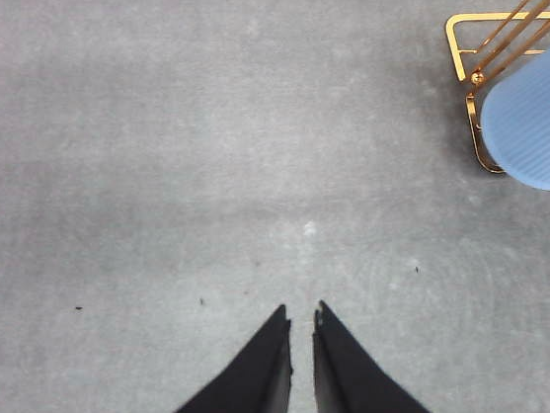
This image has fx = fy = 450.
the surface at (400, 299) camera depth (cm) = 30.3
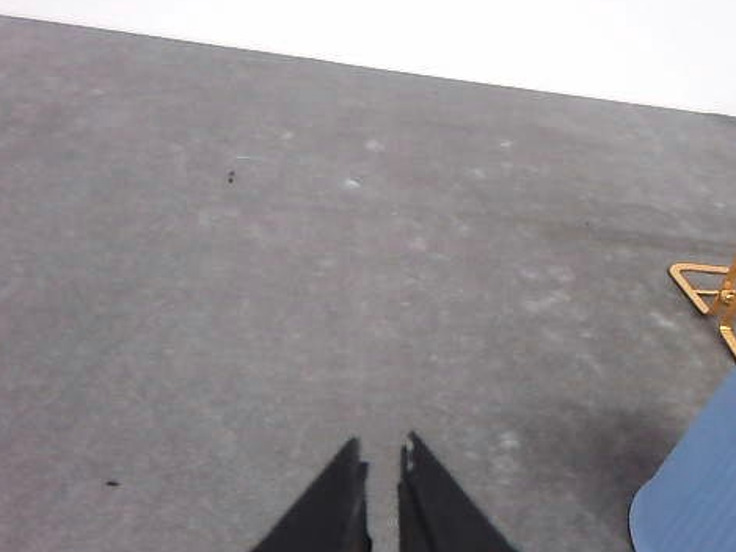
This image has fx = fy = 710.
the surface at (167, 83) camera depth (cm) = 59.2
